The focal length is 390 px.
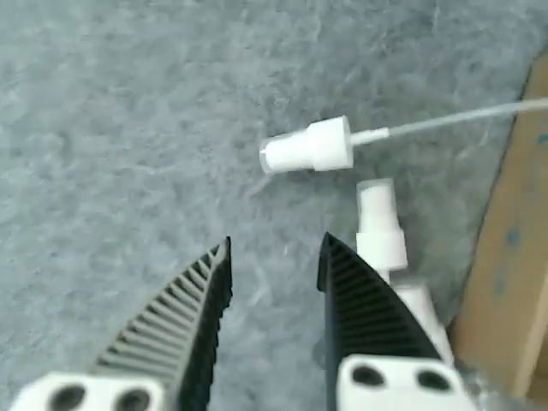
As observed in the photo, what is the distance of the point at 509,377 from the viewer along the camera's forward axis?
0.141 m

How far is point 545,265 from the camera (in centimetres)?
13.9

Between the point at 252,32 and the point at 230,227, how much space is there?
0.097m

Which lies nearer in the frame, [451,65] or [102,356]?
[102,356]

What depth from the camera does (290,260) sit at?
0.624ft

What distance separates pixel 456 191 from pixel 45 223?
203 millimetres

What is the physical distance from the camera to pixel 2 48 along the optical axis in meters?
0.193

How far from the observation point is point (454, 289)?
0.191 meters

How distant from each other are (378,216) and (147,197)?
0.366ft

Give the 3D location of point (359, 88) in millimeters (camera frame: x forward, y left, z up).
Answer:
(191, -42, 59)

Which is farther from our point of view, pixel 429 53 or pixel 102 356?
pixel 429 53

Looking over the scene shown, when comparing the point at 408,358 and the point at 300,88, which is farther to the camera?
the point at 300,88

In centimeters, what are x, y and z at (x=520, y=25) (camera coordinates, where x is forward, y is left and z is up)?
(19.1, -12.2, 9.1)

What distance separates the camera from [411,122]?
19.1 centimetres

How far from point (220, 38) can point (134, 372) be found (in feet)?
0.537

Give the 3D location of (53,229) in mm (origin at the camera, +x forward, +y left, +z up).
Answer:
(191, 108, -10)

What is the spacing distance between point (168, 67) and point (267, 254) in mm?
105

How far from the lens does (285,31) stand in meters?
0.192

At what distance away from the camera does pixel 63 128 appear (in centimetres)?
19.2

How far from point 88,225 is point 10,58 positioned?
9.3 centimetres

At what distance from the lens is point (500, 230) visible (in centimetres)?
17.6
